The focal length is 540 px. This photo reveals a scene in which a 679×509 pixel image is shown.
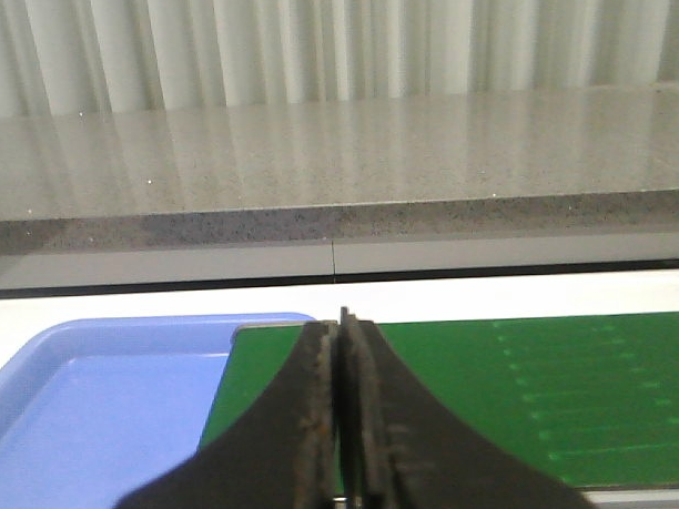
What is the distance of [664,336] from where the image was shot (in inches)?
14.58

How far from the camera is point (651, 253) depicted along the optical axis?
1.952 ft

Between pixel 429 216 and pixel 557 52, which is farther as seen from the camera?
pixel 557 52

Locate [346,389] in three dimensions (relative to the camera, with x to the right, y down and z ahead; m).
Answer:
(0.001, 0.026, 0.107)

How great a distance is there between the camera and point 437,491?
6.1 centimetres

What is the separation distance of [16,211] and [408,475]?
2.148 feet

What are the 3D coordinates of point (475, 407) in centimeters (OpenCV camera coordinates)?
(7.9, 8.9, 32.4)

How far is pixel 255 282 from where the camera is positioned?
0.621 meters

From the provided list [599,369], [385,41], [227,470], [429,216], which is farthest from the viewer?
[385,41]

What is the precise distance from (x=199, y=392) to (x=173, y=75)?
78.1 cm

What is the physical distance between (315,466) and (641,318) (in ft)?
1.276

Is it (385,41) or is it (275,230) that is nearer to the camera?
(275,230)

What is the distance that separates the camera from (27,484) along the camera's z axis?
1.247ft

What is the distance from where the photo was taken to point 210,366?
484 millimetres

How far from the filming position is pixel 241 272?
616 millimetres

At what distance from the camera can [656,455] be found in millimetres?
284

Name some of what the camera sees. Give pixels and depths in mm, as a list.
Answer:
- blue tray (80, 400): 454 mm
- belt (535, 389): 334 mm

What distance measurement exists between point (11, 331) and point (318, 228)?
327mm
